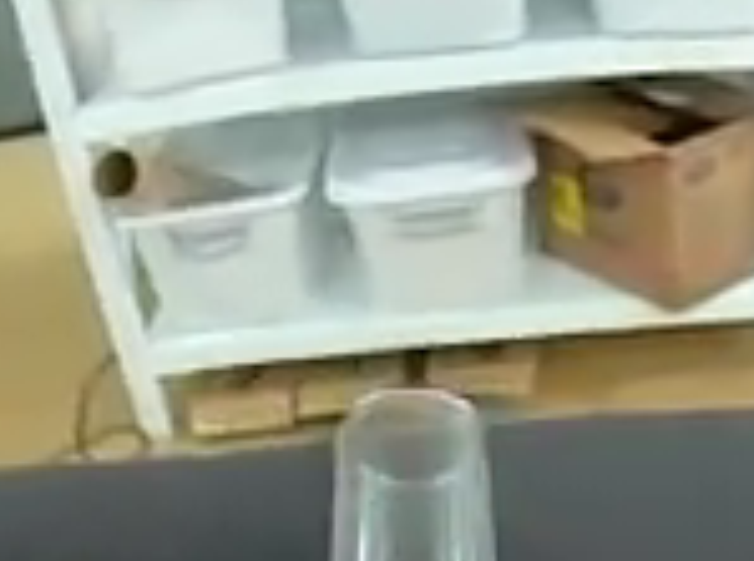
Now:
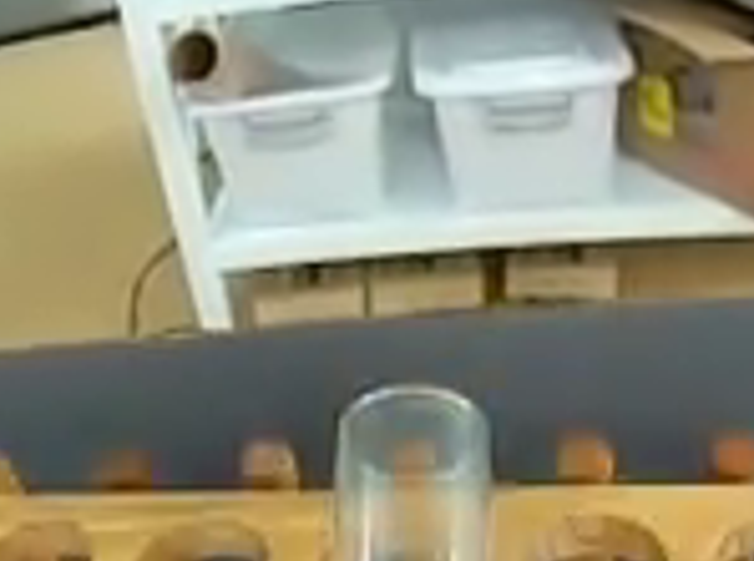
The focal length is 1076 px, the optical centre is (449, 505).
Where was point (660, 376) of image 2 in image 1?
[230, 517]
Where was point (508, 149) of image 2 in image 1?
[420, 253]
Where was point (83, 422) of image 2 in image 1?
out of view
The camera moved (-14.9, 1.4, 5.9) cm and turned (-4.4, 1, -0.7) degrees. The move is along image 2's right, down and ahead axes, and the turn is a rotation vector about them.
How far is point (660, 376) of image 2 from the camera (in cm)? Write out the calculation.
In image 1: (230, 517)
Lens distortion: small
With the camera's turn undone = (230, 517) rotated by (4.4, -1, 0.7) degrees = (210, 431)
Shift in x = 210 − 660 = -450 px
Pixels from centre = 210 − 449 = -239 px
Depth = (focal length × move right − pixels from centre × move ahead) / shift = (1076 × (-14.9) − (-239) × 5.9) / (-450) = (-16032.4 − (-1410.1)) / (-450) = -14622.3 / (-450) = 32.5 cm
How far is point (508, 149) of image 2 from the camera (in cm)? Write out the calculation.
In image 1: (420, 253)
Lens distortion: too large to triangulate
Depth ≈ 146.5 cm
